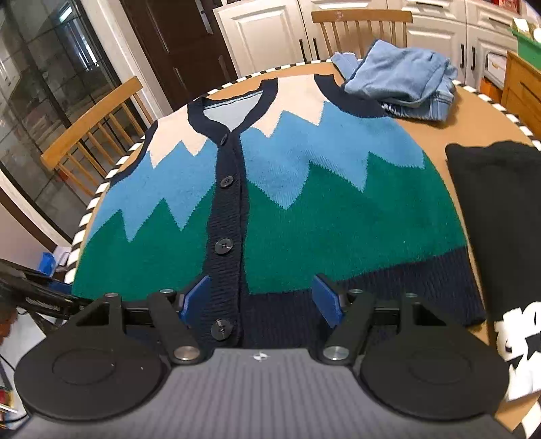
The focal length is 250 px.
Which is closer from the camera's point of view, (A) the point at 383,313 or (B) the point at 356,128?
(A) the point at 383,313

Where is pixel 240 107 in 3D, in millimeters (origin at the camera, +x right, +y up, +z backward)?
(-56, 241, -471)

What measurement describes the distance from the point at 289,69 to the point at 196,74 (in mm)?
1546

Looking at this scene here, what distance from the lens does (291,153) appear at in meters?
0.316

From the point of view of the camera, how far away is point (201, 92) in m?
1.847

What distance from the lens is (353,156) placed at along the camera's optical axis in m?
0.283

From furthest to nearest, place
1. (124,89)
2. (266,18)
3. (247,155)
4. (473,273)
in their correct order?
(266,18) → (124,89) → (247,155) → (473,273)

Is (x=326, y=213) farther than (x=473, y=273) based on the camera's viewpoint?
Yes

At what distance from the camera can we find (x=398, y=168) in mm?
251

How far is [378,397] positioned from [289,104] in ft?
1.468

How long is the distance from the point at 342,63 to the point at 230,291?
0.563 metres

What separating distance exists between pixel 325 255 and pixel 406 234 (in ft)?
0.256

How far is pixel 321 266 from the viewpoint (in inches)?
8.36

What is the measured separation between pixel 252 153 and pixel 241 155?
16 millimetres

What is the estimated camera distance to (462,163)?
21.5cm

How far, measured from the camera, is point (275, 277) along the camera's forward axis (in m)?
0.217

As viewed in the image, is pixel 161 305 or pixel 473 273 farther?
pixel 473 273

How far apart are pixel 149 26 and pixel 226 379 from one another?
2287 millimetres

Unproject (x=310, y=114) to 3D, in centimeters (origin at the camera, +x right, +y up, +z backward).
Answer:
(6.8, 17.8, -37.2)

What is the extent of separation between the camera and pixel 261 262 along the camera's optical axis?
0.229 m

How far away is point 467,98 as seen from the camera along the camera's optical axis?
333 mm

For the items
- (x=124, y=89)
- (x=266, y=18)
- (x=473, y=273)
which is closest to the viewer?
(x=473, y=273)

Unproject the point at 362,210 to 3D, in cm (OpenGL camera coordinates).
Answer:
(9.2, 1.4, -23.4)
